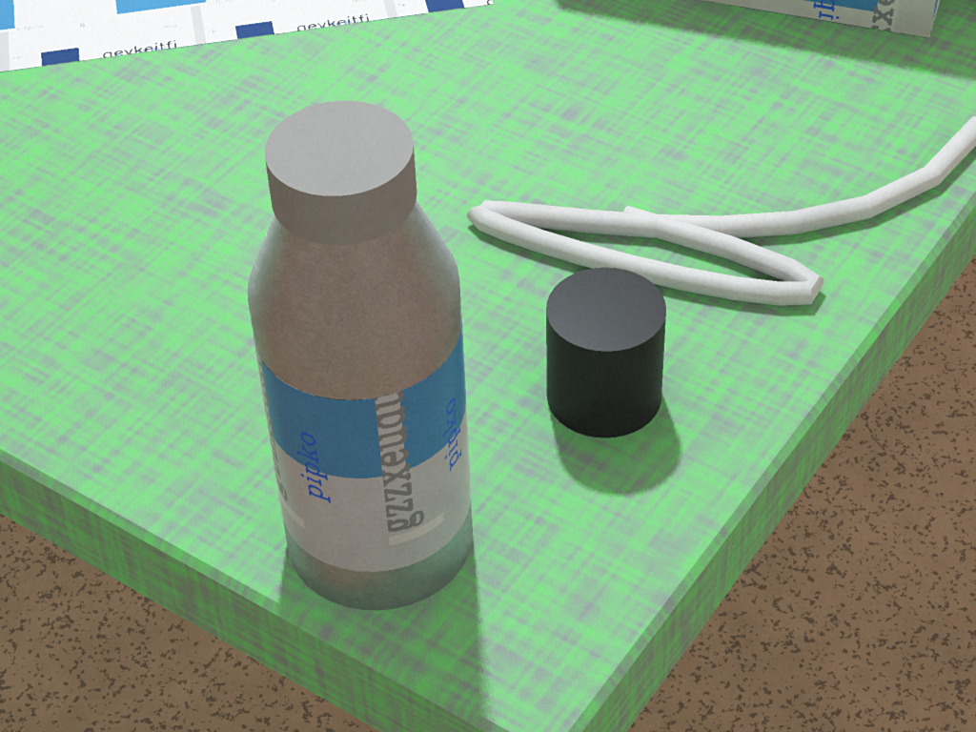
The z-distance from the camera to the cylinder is 0.479 m.
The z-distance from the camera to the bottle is 0.404 m.
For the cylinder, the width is 0.029 m.
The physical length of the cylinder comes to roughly 0.043 m.
